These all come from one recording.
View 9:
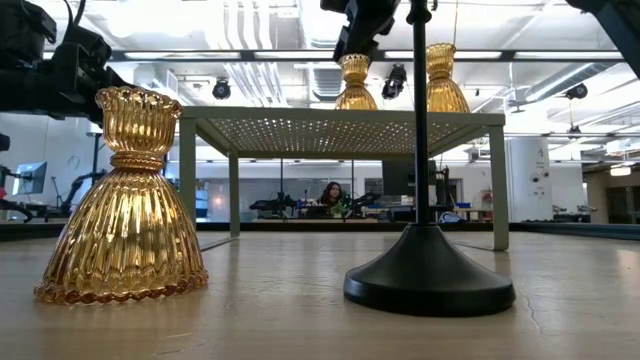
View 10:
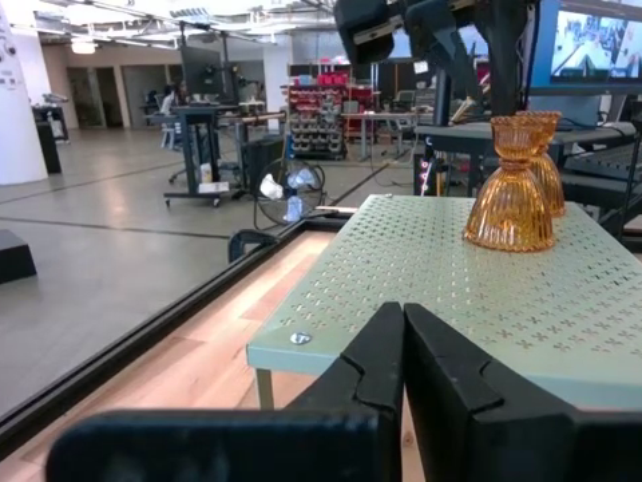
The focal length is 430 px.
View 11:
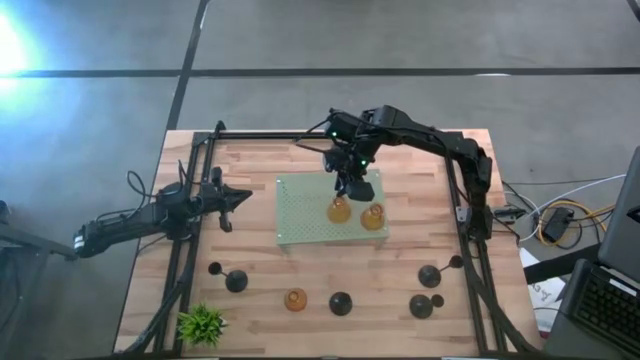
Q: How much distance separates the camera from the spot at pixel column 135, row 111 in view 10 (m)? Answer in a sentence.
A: The spot at pixel column 135, row 111 in view 10 sits about 4.70 m away.
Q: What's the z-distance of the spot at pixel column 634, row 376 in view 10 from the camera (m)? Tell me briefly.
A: 0.15 m.
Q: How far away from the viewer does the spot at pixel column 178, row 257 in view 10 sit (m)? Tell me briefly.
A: Close to 2.55 m.
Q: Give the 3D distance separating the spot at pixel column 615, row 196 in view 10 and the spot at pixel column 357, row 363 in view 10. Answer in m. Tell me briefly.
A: 0.71 m or so.
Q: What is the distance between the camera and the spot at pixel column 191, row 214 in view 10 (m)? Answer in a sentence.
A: The spot at pixel column 191, row 214 in view 10 sits about 3.21 m away.
